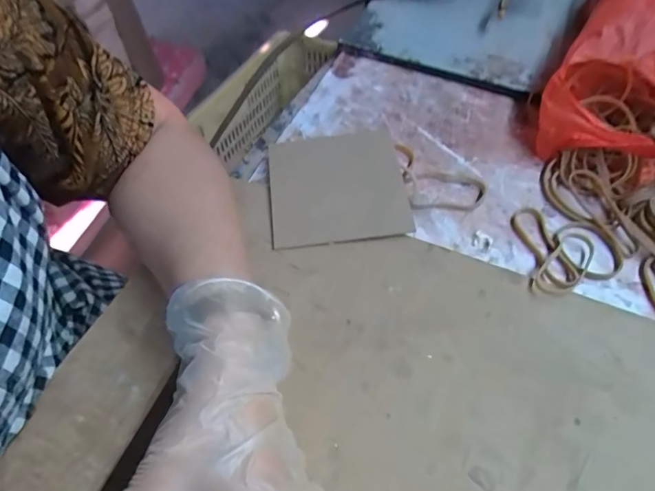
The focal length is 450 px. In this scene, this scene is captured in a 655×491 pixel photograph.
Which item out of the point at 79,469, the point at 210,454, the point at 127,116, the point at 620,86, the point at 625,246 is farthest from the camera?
the point at 620,86

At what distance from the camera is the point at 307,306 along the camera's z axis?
0.309 m

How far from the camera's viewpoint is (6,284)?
20.0 cm

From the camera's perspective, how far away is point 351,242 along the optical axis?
33.5 centimetres

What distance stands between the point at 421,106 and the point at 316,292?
22.8cm

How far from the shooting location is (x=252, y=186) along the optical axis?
37.2 centimetres

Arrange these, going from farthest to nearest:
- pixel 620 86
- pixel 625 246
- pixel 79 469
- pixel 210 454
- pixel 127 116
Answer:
pixel 620 86
pixel 625 246
pixel 127 116
pixel 79 469
pixel 210 454

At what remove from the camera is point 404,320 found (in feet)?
0.997

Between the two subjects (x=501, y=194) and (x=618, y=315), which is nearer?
(x=618, y=315)

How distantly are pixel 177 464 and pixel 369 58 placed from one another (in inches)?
16.20

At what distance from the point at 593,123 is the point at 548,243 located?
107mm

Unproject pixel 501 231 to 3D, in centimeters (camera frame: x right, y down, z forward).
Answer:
(13.6, -1.1, 35.2)

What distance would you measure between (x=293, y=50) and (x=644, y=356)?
106.4 centimetres

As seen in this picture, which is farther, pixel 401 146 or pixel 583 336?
pixel 401 146

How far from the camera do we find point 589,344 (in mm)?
293

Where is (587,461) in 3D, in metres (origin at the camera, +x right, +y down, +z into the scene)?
(0.147, 0.122, 0.255)

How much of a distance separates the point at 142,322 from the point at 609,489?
296 millimetres

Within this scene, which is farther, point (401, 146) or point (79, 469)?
point (401, 146)

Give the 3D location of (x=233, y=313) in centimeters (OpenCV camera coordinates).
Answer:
(-5.0, 3.6, 23.9)

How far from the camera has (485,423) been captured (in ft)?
0.874

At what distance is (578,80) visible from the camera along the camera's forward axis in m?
0.415

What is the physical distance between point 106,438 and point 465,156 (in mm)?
337

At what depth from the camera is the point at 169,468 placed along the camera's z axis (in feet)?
0.624
